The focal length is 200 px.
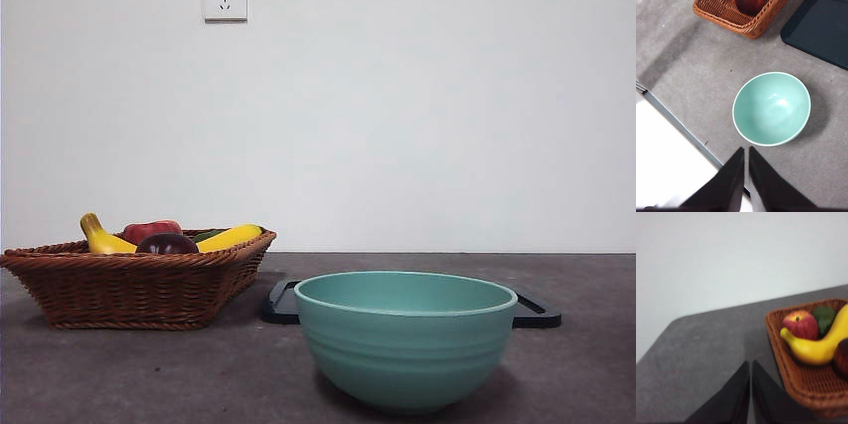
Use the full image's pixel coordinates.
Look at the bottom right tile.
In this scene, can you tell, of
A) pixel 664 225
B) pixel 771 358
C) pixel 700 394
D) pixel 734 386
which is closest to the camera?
pixel 734 386

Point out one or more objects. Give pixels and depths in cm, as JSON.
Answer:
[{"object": "green fruit", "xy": [824, 318], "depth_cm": 39.4}]

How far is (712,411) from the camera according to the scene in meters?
0.073

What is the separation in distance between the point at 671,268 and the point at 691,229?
0.143 m

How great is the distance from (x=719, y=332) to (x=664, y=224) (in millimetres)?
386

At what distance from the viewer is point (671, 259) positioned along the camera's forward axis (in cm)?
68.2

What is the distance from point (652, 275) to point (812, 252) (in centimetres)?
55.5

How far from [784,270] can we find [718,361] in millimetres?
429

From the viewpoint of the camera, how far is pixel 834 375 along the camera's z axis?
31.1cm

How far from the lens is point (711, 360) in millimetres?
444

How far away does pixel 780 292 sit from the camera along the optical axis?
740 millimetres

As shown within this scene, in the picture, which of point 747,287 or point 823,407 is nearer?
point 823,407

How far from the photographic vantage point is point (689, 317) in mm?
746

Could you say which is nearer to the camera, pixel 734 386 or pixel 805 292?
pixel 734 386

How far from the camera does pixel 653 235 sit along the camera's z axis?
653 mm

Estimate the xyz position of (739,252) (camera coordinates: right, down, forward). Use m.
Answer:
(-0.006, -0.220, 0.680)

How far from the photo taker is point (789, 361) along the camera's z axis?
315mm

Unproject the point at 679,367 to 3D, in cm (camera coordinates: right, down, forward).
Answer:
(-13.5, 10.8, 44.5)
